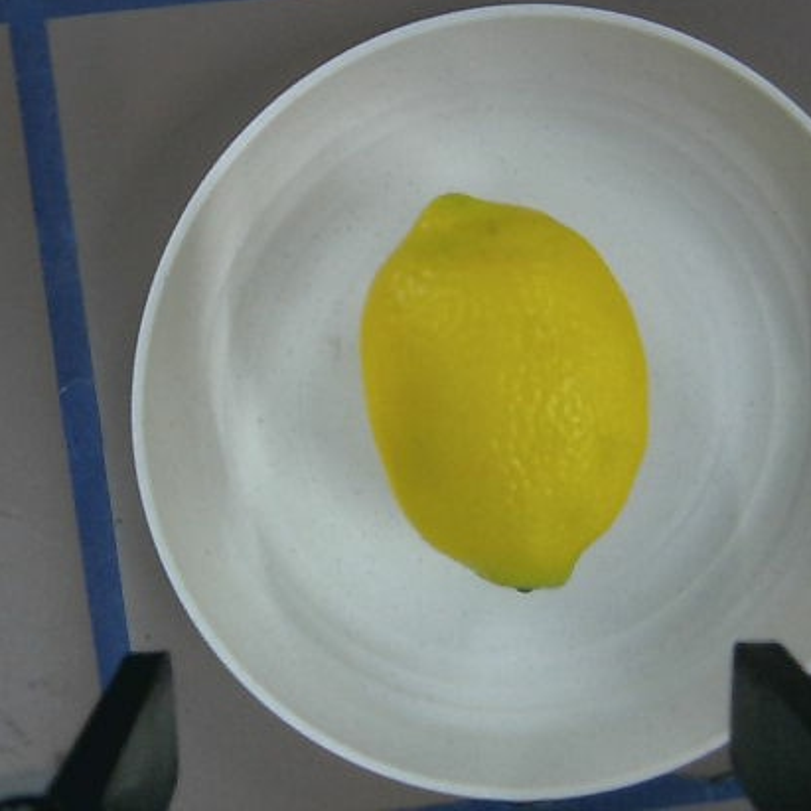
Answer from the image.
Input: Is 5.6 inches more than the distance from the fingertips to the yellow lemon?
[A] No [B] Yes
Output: B
